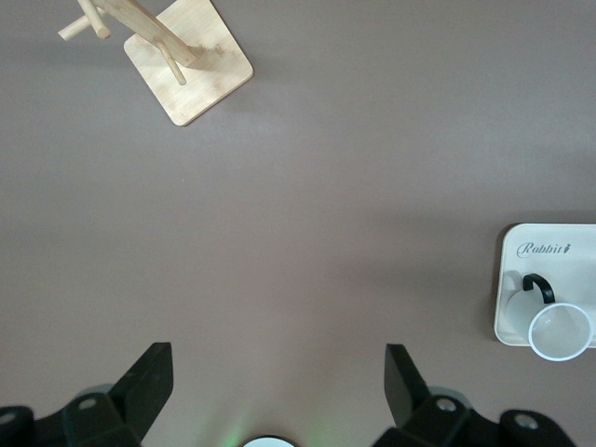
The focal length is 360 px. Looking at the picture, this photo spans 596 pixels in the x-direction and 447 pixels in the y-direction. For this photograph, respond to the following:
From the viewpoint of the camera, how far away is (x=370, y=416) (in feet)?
2.260

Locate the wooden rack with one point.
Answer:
(182, 65)

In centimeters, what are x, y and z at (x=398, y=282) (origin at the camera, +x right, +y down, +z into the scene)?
(17.2, 9.8, 64.0)

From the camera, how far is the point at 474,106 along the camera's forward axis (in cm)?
58.3

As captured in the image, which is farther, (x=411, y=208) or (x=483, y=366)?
(x=483, y=366)

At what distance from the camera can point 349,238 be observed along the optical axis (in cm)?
63.2

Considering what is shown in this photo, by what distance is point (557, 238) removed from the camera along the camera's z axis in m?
0.609

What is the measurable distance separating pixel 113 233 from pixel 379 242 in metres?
0.480

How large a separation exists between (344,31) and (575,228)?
50.6 centimetres

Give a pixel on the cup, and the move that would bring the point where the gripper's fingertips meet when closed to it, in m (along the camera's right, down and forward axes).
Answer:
(560,332), offset (0.441, 0.113, 0.430)

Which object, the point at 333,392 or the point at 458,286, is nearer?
the point at 458,286

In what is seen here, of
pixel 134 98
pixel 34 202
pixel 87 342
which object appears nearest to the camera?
pixel 134 98

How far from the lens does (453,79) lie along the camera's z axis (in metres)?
0.577

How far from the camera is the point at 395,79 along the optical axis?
583mm

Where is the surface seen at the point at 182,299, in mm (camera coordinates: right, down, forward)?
(-219, 134, 669)

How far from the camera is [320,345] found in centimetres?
66.9

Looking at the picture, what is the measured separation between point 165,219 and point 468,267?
544 millimetres

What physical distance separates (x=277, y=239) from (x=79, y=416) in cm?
54.1

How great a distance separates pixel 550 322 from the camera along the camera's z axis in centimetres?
62.1
